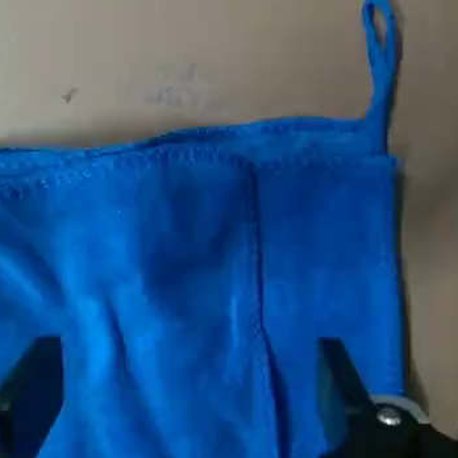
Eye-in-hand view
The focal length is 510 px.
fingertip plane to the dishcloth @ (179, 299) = 3 cm
